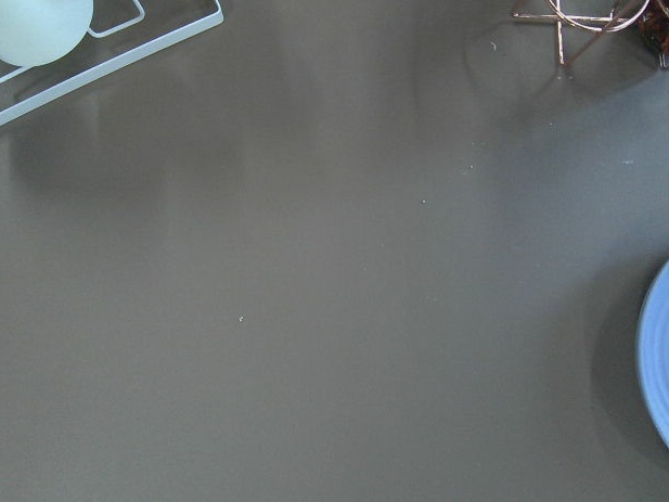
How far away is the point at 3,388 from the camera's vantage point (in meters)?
0.370

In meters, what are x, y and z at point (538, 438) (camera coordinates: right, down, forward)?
(0.156, 0.144, 0.385)

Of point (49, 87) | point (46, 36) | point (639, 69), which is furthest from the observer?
point (639, 69)

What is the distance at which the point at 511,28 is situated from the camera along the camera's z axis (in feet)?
1.385

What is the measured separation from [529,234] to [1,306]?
410 millimetres

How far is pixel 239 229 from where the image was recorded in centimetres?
39.2

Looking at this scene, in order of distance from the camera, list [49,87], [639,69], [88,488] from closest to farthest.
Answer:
[88,488]
[49,87]
[639,69]

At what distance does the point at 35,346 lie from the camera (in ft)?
1.230

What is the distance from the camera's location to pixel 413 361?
15.24 inches

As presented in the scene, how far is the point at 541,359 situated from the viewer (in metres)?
0.392

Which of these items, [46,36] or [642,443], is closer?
[46,36]

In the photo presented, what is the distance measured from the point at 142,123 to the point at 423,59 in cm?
23.2

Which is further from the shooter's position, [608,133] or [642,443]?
[608,133]

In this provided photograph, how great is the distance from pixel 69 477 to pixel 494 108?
43.3 cm

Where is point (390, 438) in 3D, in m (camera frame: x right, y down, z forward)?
(0.043, 0.142, 0.380)

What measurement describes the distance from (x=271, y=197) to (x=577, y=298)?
0.834ft

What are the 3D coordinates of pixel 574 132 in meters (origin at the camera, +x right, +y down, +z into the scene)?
(0.196, -0.097, 0.415)

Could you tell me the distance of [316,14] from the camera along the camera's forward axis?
1.362 ft

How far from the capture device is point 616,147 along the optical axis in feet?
1.361

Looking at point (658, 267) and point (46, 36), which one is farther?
point (658, 267)

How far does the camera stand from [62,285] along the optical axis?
1.250 ft

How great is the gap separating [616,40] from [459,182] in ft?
0.610

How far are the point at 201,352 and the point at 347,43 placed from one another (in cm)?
27.2
